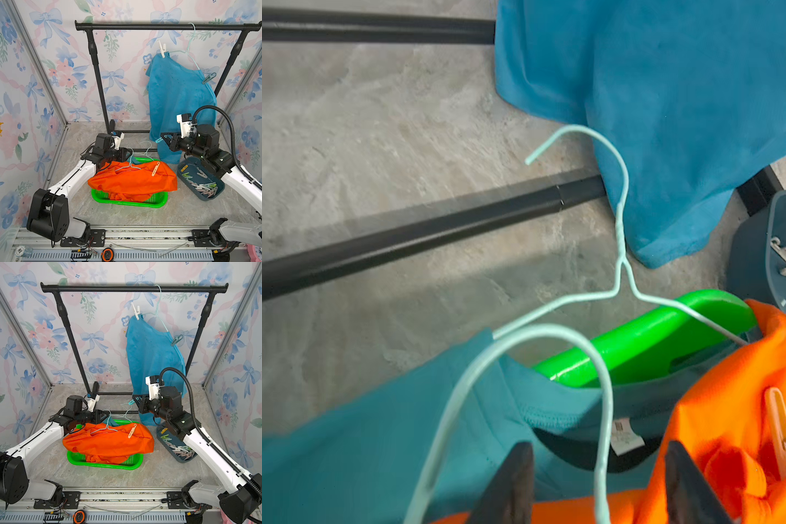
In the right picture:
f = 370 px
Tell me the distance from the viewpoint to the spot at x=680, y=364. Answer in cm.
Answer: 24.3
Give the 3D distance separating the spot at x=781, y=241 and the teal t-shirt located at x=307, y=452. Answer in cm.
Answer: 48.8
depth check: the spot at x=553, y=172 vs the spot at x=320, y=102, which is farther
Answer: spot at x=553, y=172
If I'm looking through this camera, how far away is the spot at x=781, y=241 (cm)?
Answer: 41.5
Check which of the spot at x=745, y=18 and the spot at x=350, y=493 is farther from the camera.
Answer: spot at x=745, y=18
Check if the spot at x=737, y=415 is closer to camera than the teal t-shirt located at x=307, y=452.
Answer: No.
